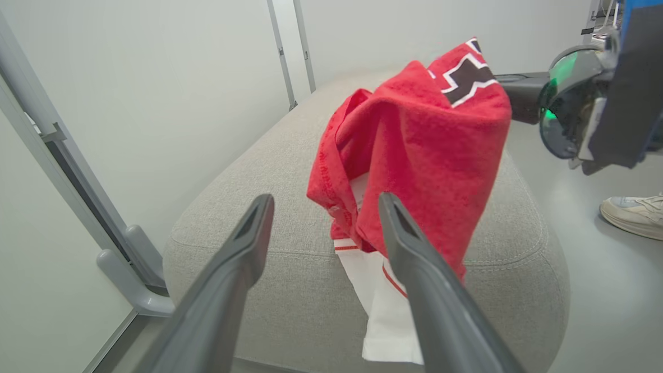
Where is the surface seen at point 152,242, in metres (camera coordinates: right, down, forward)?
(-0.450, 0.140, 0.683)

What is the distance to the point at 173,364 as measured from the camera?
0.174ft

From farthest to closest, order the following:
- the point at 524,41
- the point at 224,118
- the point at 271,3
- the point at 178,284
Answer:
1. the point at 271,3
2. the point at 524,41
3. the point at 224,118
4. the point at 178,284

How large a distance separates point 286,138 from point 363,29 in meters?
0.945

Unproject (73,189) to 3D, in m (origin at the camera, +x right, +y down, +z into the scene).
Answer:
(-0.500, 0.007, 0.514)

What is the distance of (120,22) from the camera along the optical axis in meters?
0.597

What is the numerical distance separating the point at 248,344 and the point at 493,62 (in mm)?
1356

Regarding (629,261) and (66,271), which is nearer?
(66,271)

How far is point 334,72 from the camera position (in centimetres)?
141.4

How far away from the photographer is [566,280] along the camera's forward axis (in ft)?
0.921

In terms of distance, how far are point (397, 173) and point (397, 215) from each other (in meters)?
0.059

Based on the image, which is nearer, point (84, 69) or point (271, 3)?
point (84, 69)

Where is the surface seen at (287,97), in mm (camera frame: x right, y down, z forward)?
(-234, -477, 1459)

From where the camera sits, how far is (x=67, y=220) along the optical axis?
0.503m

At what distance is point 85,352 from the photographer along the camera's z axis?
519 millimetres

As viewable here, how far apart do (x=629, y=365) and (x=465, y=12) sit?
1214 mm

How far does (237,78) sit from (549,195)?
44.40 inches

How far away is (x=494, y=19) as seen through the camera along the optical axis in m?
1.066

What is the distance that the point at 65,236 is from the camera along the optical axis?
1.637 feet

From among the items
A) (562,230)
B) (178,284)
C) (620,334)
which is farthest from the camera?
(562,230)

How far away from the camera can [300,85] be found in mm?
1507

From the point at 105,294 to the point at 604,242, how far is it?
3.747 ft

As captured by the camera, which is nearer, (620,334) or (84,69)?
(620,334)
